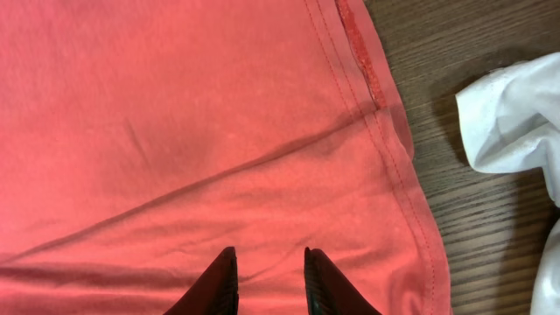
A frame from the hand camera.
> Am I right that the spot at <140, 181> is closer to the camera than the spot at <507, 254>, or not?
no
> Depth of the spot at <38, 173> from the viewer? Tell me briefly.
It's about 21.7 cm away.
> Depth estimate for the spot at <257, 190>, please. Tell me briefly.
About 18.8 cm from the camera.
